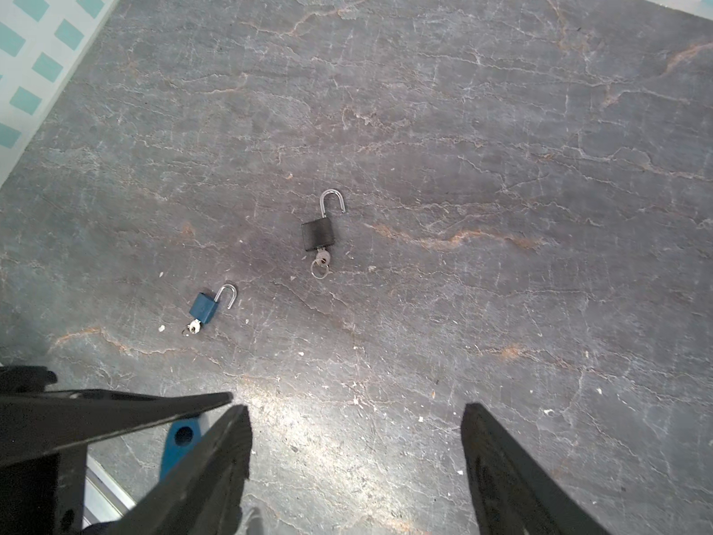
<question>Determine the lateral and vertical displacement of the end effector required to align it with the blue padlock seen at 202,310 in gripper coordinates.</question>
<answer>left: 170 millimetres, down: 115 millimetres</answer>
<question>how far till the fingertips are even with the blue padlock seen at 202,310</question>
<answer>214 millimetres</answer>
